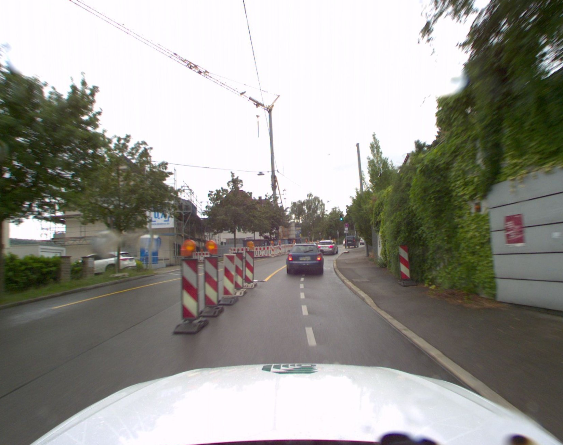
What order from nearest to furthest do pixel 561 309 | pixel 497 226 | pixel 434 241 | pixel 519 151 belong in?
1. pixel 561 309
2. pixel 519 151
3. pixel 497 226
4. pixel 434 241

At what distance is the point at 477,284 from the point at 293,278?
731 centimetres

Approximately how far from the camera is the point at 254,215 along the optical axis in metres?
34.6

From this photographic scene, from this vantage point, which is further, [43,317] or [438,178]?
[438,178]

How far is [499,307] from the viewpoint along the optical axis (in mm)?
6302

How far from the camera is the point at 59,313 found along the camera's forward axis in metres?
7.64

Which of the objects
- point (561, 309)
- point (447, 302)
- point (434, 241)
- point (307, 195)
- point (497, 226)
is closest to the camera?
point (561, 309)

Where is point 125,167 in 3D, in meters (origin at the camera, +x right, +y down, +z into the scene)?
(-7.52, -2.57, 16.25)

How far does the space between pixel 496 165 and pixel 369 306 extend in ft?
13.0

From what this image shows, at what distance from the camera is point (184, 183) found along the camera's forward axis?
3157 cm

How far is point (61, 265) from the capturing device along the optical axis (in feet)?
54.8

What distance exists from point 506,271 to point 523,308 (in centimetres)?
73

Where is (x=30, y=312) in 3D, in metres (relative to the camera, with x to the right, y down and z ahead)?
(-6.14, 2.18, 8.09)

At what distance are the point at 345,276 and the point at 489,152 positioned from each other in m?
7.24

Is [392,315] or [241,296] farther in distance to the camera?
[241,296]

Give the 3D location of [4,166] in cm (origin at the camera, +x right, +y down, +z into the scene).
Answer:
(-854, -169, 1043)

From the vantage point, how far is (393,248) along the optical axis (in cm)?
1077

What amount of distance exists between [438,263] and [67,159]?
11.2 m

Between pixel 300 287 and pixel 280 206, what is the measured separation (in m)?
34.8

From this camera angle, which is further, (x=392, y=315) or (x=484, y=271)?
(x=484, y=271)

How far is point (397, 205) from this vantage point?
1073 cm

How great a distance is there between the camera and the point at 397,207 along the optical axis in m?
10.8

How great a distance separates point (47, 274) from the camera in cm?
1593
